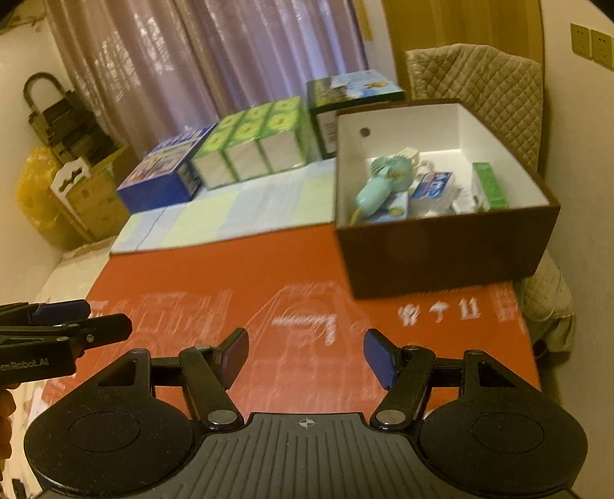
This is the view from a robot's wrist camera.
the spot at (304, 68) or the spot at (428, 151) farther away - the spot at (304, 68)
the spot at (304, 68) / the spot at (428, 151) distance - 113.5 cm
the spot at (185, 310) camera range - 40.9 cm
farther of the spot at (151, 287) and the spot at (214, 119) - the spot at (214, 119)
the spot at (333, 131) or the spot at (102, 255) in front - the spot at (333, 131)
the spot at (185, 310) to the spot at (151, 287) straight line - 12.2 cm
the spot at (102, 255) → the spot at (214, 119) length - 101.2 cm
